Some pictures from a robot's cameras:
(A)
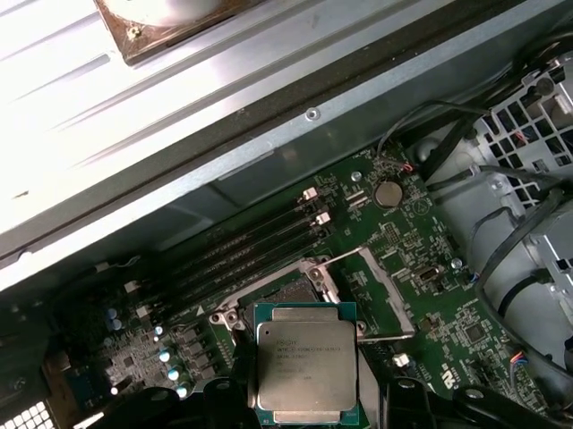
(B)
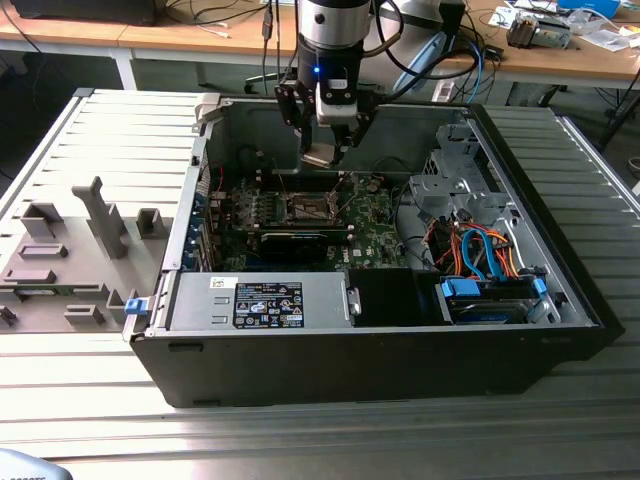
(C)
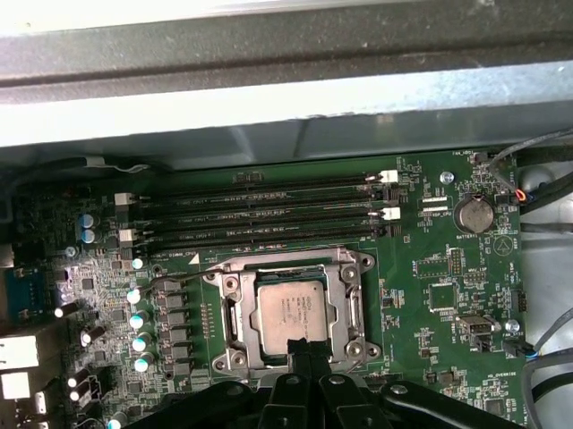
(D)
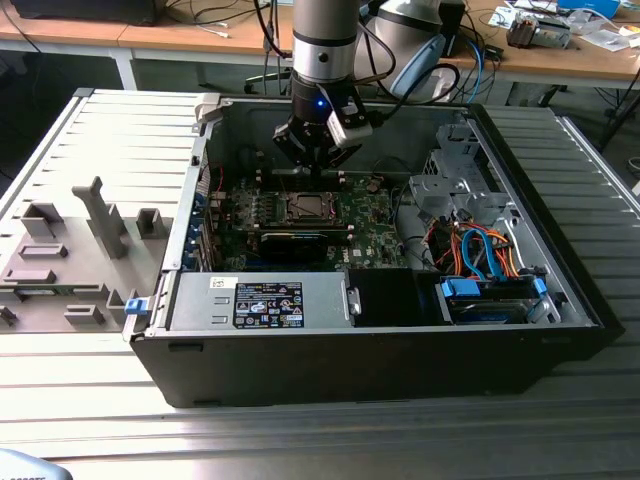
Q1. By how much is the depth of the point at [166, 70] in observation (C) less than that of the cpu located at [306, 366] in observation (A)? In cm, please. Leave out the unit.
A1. 9

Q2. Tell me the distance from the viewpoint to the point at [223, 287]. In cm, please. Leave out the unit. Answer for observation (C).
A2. 21

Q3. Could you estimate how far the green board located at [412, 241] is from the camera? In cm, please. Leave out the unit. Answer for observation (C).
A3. 21

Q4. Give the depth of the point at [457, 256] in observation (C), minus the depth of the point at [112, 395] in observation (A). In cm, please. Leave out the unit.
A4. -5

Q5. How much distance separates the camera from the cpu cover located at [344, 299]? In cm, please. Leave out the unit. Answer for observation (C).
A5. 21

